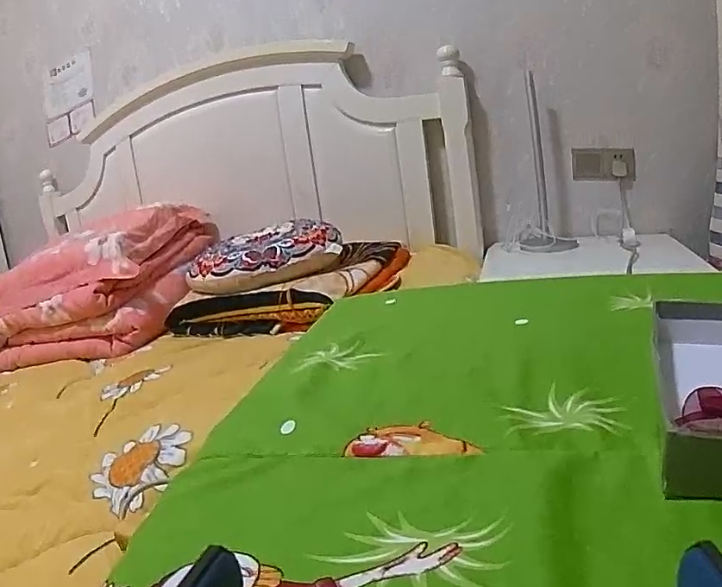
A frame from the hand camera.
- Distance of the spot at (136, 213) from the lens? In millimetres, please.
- The camera is 1436 millimetres from the spot at (136, 213).
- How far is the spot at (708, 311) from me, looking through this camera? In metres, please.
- Its depth is about 0.303 metres.
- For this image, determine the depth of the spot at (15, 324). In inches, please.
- Maybe 51.2 inches.
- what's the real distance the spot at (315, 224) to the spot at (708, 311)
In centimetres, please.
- Around 104.9 centimetres.
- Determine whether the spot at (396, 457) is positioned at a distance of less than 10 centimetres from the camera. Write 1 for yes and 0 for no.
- 0
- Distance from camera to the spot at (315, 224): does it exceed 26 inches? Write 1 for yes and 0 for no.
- 1
